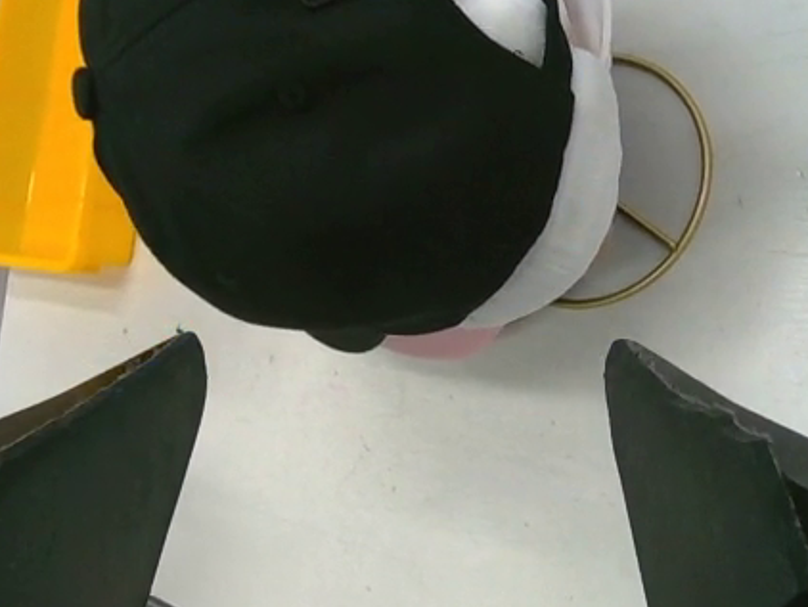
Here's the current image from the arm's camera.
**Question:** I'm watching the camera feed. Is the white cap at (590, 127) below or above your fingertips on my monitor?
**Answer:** above

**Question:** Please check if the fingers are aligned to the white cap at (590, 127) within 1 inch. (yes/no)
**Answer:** no

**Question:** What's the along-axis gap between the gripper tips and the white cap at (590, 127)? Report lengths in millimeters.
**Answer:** 111

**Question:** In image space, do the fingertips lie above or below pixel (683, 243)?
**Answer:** below

